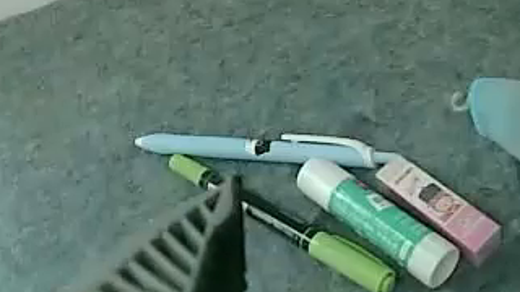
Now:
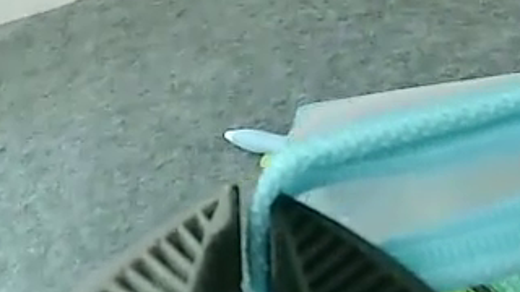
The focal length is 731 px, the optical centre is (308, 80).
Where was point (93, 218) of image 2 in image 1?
[22, 237]
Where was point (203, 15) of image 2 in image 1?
[101, 36]
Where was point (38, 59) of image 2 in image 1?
out of view
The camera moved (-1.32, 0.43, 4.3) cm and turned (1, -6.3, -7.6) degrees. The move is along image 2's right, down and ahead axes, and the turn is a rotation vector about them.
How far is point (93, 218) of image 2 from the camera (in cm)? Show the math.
Same point in image 1: (22, 237)
Lens distortion: small
Corrected for the turn = (22, 237) rotated by (-1, 6.3, 7.6) degrees = (92, 212)
Shift in y = 212 - 218 = -6 px, too small to triangulate
Depth by eye ≈ 32.9 cm
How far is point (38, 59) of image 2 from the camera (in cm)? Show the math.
Same point in image 1: out of view, so can't triangulate
Depth by eye ≈ 42.1 cm
